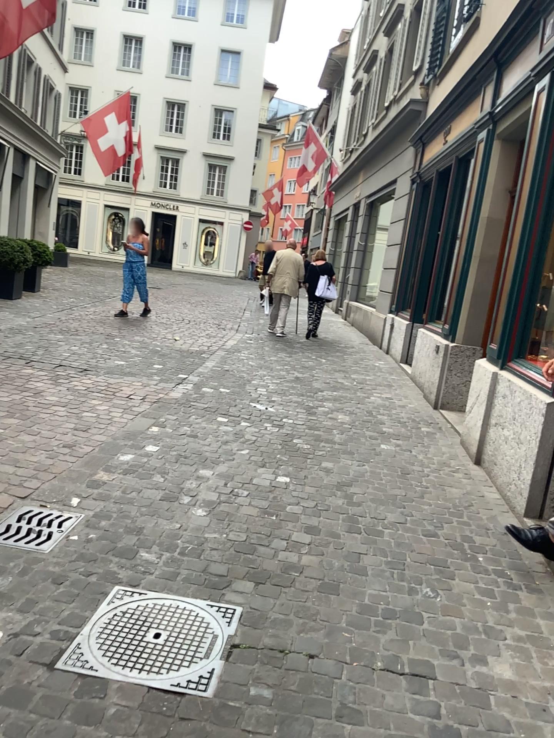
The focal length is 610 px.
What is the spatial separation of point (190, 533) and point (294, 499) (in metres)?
0.76

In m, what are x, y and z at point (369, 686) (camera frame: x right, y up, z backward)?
(0.30, -1.06, -2.00)

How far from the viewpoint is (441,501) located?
365 cm

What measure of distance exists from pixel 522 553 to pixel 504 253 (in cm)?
244

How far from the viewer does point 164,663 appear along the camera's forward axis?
78.4 inches

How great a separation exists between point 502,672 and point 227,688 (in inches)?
38.4

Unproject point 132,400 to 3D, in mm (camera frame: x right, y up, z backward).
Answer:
(-1155, -321, -4945)

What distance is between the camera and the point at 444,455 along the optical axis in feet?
15.0

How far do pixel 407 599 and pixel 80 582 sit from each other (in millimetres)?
1321

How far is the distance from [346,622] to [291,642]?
263 millimetres

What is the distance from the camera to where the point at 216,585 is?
2.49 meters

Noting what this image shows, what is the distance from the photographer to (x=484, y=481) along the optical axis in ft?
13.3

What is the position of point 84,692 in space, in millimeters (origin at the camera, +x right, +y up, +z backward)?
(-570, -982, -1817)

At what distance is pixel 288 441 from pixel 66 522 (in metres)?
1.96

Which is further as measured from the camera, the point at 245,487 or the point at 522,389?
the point at 522,389

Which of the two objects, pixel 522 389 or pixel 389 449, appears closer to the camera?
pixel 522 389

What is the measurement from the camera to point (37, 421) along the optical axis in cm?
417

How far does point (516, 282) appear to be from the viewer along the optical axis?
14.9 feet

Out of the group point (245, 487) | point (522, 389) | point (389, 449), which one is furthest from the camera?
point (389, 449)

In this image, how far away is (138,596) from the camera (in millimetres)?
2354

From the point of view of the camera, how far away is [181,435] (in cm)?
431

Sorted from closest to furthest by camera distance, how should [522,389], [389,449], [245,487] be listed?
[245,487]
[522,389]
[389,449]
